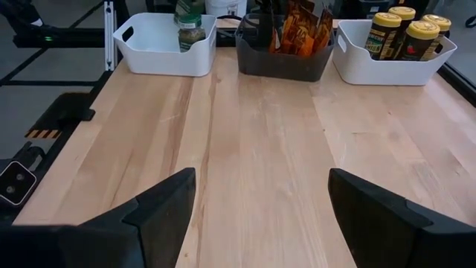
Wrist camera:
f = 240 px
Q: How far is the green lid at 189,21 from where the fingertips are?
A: 0.433 metres
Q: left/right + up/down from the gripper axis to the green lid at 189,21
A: left by 0.107 metres, up by 0.098 metres
